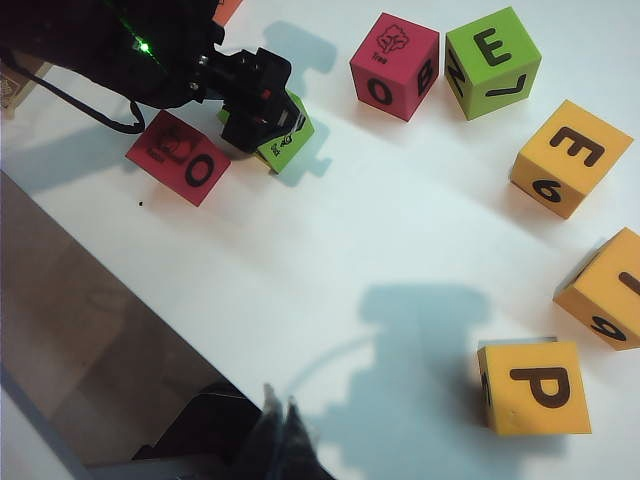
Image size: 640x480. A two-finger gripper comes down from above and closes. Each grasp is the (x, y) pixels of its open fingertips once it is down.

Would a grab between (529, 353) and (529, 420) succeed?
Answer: No

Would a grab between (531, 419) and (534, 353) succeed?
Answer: No

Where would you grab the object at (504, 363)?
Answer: [[466, 388], [586, 385]]

